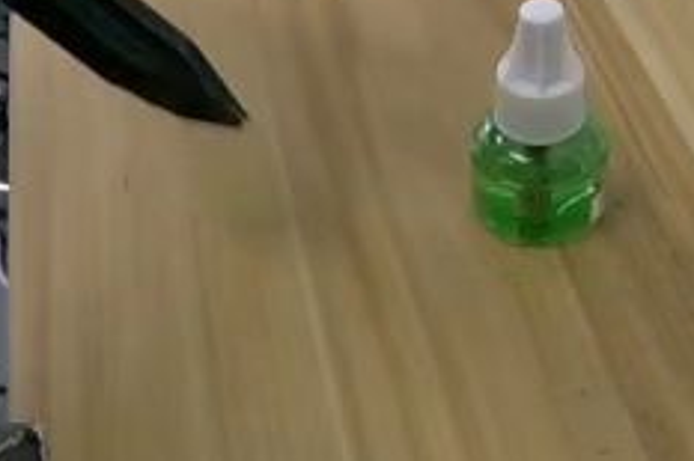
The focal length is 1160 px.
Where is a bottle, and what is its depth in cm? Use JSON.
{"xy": [537, 156], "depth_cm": 36.1}
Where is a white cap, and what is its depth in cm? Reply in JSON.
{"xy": [537, 81], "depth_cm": 35.1}
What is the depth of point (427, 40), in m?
0.442
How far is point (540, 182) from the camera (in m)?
0.363
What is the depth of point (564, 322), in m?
0.346
